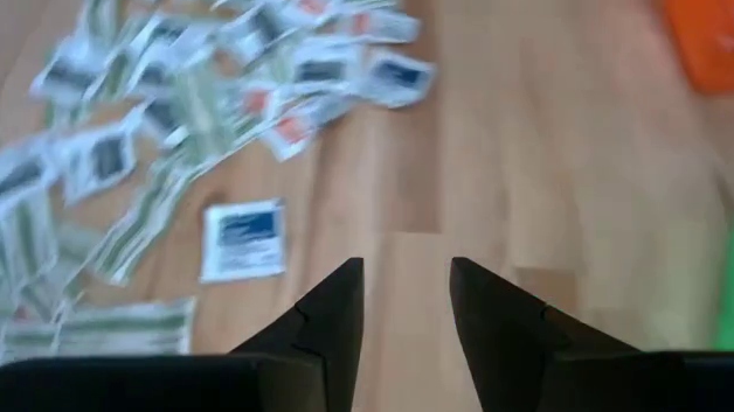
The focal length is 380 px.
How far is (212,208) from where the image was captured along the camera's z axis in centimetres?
25.6

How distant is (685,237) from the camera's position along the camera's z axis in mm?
230

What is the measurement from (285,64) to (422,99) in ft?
0.365

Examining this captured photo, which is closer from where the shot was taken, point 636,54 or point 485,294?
point 485,294

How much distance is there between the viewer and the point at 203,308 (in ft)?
0.755

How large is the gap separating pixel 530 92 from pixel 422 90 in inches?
3.14

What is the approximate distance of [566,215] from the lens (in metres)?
0.240

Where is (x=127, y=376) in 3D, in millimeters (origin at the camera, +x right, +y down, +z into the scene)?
(-22, 16, 35)

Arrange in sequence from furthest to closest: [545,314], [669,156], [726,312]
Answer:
[669,156]
[726,312]
[545,314]

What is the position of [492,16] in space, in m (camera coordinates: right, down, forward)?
(0.104, -0.157, 0.309)

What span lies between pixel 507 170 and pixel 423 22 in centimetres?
14.8

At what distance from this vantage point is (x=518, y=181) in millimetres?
251

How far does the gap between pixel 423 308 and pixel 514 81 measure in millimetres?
184

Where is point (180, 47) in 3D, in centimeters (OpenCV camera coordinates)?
(-15.2, -12.9, 30.8)

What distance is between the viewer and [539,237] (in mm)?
235

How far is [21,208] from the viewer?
0.260m

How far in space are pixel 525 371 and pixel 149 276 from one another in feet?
0.795

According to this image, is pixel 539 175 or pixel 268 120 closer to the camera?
pixel 539 175

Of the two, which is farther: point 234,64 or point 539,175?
point 234,64

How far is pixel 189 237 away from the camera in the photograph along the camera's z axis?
249mm

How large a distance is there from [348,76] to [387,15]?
0.234ft

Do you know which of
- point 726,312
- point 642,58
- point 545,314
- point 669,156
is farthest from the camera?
point 642,58

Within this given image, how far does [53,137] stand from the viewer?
284mm
